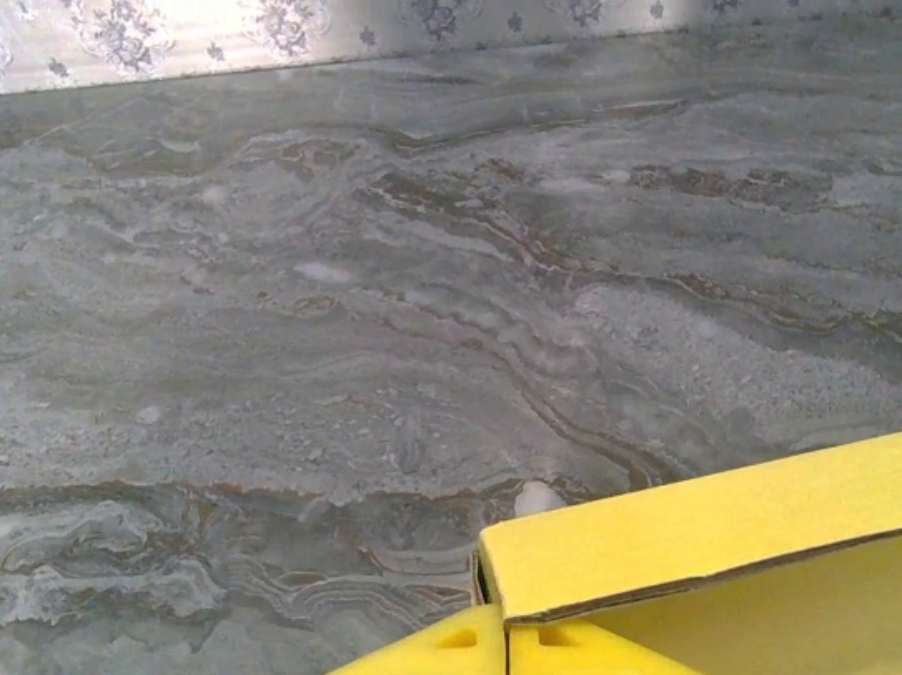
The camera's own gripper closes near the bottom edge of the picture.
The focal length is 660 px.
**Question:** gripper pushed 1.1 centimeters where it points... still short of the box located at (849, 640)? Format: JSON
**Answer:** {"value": true}

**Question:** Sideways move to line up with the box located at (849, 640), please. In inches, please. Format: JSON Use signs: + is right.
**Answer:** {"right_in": 2.7}

